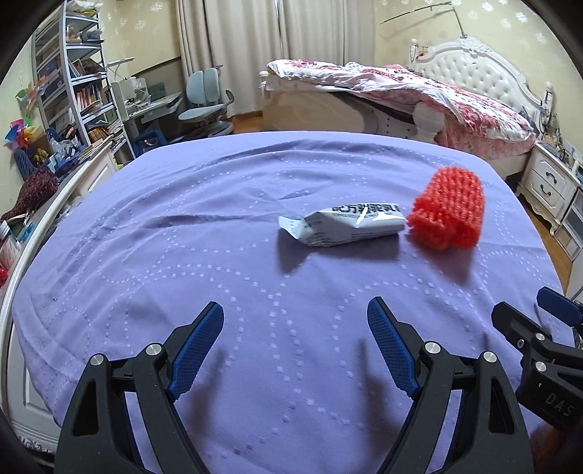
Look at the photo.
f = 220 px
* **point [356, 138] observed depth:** 31.2 centimeters
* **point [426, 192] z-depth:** 15.3 centimeters
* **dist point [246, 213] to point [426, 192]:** 16.3 centimeters
